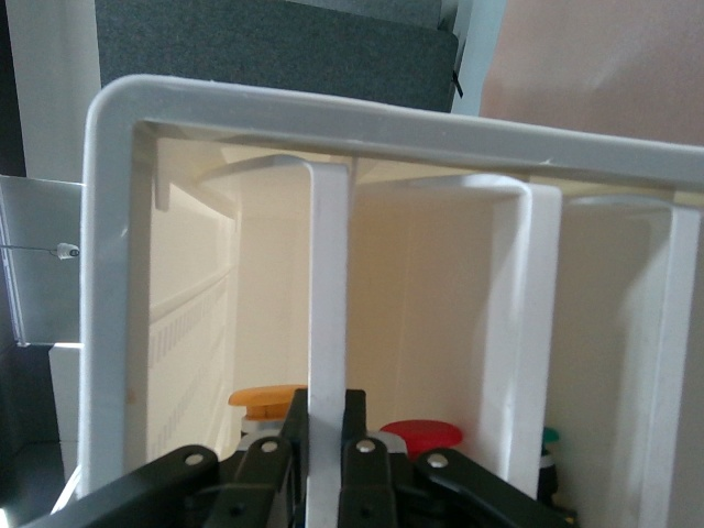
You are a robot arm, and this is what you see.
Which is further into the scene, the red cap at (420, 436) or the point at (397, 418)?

the point at (397, 418)

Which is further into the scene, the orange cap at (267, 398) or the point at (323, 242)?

the orange cap at (267, 398)

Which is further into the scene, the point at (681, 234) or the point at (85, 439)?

the point at (681, 234)

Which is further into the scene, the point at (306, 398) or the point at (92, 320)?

the point at (306, 398)

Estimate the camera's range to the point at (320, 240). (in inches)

5.2 inches

